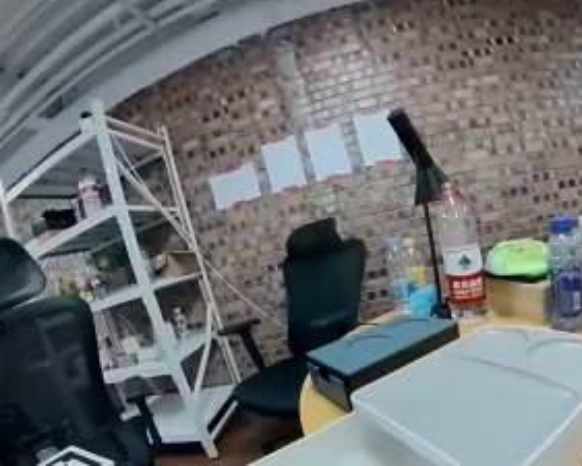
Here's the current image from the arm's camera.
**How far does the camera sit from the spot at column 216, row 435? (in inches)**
roughly 60.9 in

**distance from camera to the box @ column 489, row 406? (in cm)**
roughly 22.6 cm

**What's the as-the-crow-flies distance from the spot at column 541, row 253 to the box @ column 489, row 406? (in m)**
roughly 0.527 m

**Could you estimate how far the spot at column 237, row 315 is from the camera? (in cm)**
roughly 201.8 cm

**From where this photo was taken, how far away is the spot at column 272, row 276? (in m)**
roughly 1.970 m

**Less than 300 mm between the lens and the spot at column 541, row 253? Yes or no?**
no

